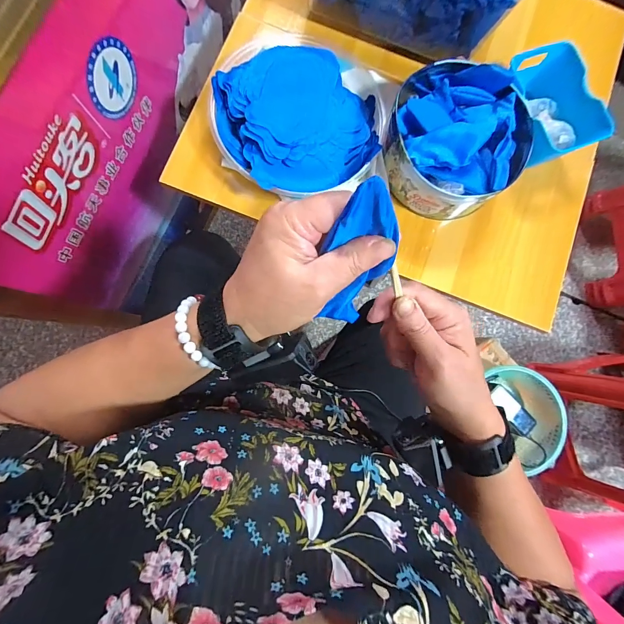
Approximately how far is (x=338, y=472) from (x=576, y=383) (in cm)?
92.0

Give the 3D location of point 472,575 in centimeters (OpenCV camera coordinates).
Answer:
(10.0, 16.4, 20.0)

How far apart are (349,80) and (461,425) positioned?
49.2 centimetres

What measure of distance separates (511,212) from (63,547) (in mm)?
599

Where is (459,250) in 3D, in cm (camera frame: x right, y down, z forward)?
(21.8, -9.1, 47.6)

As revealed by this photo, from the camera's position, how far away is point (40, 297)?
1.467ft

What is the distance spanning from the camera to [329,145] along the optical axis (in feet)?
1.462

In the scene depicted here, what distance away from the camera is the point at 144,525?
16.0 centimetres

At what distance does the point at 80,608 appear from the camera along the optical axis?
0.426 feet

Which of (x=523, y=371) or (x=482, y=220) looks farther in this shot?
(x=523, y=371)

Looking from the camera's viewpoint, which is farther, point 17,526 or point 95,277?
point 95,277

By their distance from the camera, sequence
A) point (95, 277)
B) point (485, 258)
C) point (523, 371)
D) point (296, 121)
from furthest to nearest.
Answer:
point (523, 371) > point (95, 277) > point (485, 258) > point (296, 121)

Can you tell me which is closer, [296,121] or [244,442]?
[244,442]

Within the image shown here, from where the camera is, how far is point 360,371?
1.657 ft

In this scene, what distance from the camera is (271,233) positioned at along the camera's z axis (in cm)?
20.0

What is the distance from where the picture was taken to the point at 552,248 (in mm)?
483

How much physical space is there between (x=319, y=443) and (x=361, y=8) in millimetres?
566

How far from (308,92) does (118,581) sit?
1.631 feet

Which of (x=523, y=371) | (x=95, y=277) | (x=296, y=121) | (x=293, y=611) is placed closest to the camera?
(x=293, y=611)

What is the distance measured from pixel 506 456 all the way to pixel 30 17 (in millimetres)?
565

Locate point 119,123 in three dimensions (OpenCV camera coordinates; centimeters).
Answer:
(-27.2, -26.6, 45.6)

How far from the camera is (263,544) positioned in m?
0.180

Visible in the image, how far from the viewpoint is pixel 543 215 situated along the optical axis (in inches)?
19.27
